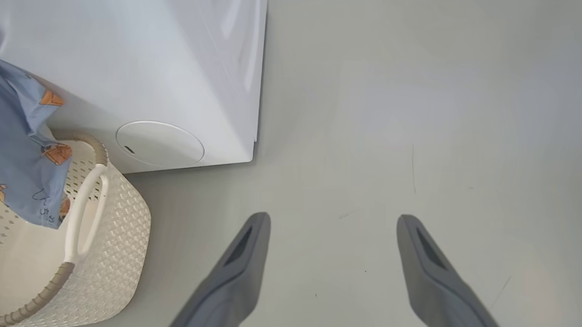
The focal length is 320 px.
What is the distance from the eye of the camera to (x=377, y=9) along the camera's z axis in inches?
25.33

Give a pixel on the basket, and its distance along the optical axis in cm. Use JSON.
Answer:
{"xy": [114, 229], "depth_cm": 37.5}

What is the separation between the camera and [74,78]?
34.9 cm

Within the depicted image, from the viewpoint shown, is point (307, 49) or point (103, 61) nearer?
point (103, 61)

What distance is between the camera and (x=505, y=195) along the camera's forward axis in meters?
0.395

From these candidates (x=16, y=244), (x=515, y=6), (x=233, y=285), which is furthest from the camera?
(x=515, y=6)

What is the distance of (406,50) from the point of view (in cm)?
57.1

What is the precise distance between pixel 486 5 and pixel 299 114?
1.443ft

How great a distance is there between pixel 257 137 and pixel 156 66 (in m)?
0.219

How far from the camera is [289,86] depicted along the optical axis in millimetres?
577

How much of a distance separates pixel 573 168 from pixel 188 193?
0.551 m

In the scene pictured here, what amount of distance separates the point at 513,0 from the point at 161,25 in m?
0.658

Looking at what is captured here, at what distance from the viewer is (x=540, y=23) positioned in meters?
0.544

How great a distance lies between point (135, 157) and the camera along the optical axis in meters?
0.482

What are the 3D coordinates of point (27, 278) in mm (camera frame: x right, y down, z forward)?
(-378, 167, 483)

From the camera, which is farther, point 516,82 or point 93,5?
point 516,82

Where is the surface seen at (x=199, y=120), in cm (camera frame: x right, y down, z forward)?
(-11.1, -5.3, 40.9)

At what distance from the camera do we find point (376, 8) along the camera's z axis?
644 mm
